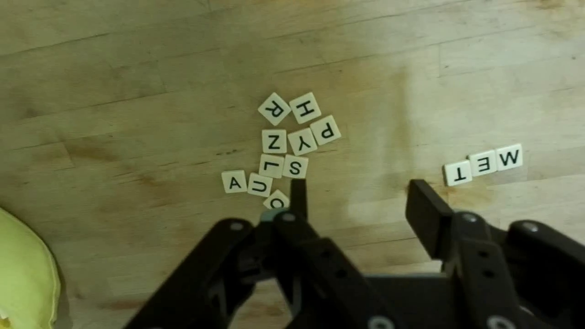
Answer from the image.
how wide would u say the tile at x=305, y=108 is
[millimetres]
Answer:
19
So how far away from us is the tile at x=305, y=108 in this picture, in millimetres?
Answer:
249
